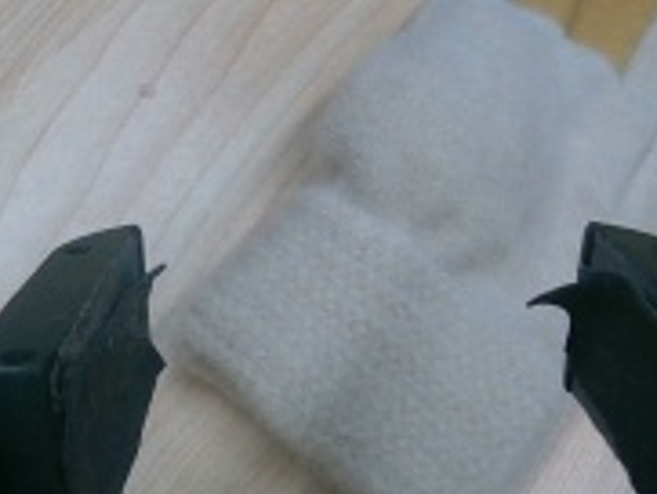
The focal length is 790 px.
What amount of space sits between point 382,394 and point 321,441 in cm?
1.6

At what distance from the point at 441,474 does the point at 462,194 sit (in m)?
0.06

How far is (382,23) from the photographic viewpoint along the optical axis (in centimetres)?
22.9

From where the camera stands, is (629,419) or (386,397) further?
(386,397)

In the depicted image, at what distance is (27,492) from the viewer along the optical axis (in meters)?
0.07

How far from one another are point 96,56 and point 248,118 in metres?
0.04

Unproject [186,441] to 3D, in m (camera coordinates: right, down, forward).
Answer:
(-0.030, 0.041, 0.164)

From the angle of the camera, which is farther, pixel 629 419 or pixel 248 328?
pixel 248 328

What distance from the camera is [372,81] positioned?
0.18 metres

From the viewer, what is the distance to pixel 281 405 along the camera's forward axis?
15.6cm

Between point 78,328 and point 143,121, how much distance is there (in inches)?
5.07

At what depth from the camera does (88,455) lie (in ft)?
0.26

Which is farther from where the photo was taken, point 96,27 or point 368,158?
point 96,27

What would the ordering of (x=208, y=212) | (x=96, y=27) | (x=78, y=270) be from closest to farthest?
(x=78, y=270)
(x=208, y=212)
(x=96, y=27)

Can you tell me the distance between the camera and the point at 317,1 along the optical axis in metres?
0.23

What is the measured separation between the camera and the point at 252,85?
21.1 centimetres

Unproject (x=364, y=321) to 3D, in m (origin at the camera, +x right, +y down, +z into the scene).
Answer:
(0.007, 0.016, 0.164)

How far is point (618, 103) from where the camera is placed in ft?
0.70

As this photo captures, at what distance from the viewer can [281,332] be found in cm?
16.0

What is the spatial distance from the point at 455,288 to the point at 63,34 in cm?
12.2

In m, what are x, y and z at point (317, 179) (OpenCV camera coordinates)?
(-0.003, -0.015, 0.177)

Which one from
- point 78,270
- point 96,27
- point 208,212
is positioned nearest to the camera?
point 78,270
